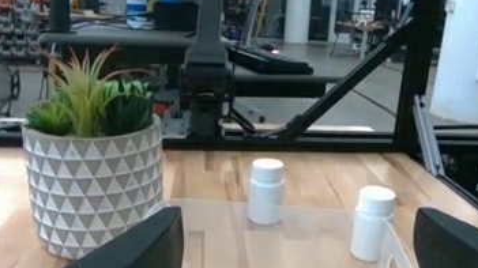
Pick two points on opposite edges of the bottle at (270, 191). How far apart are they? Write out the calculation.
Actual size ≈ 3.9 cm
Opposite edges: (249, 191), (283, 191)
Size in the image = 283 - 249 = 34 px
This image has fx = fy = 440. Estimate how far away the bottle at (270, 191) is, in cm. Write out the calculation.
Depth = focal length · actual size / size in the image = 440 · 3.9 / 34 = 50.5 cm
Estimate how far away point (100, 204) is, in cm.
42.1
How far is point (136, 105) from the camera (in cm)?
43.3
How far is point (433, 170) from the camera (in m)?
0.756
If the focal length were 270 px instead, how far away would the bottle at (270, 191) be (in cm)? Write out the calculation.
Depth = focal length · actual size / size in the image = 270 · 3.9 / 34 = 31.0 cm
